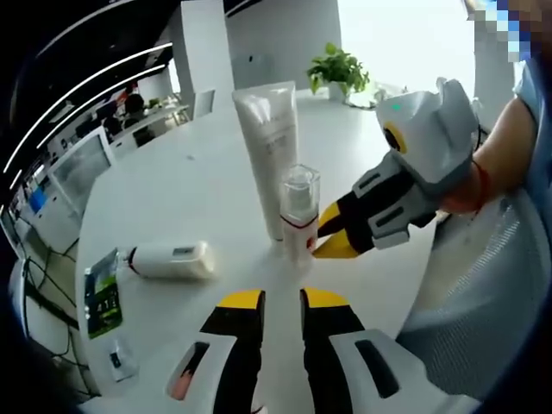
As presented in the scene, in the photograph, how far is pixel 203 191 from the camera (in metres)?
0.345

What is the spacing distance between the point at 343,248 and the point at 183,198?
31.4cm

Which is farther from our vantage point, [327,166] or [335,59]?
[335,59]

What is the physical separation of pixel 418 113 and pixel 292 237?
0.141m

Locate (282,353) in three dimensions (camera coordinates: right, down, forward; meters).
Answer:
(0.003, 0.142, 0.136)

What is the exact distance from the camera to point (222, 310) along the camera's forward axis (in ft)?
0.247

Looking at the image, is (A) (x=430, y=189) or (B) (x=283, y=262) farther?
(B) (x=283, y=262)

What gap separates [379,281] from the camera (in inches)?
7.03

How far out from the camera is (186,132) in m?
0.727

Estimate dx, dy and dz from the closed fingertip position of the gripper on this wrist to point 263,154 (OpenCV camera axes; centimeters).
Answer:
(-0.9, -8.9, 0.7)

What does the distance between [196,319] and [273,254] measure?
0.419 ft

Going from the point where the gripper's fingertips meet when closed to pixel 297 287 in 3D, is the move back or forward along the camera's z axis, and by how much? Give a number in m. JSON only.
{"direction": "forward", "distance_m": 0.065}

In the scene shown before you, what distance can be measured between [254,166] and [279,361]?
18.2 centimetres

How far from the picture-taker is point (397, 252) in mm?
202

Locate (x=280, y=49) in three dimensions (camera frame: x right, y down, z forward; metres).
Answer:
(0.026, -2.580, 2.177)

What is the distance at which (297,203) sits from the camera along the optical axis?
5.52 inches

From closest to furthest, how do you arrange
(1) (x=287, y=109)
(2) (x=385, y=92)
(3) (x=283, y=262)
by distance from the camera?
(1) (x=287, y=109)
(3) (x=283, y=262)
(2) (x=385, y=92)

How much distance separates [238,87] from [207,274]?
3836 mm

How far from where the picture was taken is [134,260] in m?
0.183

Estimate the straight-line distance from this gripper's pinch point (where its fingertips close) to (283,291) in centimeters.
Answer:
7.7

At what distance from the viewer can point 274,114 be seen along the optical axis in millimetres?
124

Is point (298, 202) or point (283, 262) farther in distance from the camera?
point (283, 262)

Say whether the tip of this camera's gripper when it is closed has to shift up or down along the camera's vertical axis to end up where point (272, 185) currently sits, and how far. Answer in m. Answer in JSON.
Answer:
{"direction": "up", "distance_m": 0.068}

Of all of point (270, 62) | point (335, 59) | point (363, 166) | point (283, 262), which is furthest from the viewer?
point (270, 62)

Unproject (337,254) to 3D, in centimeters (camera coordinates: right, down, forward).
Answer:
(5.3, 4.3, 15.6)

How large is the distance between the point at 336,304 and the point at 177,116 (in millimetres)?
3675

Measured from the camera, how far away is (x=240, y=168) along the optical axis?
0.394 metres
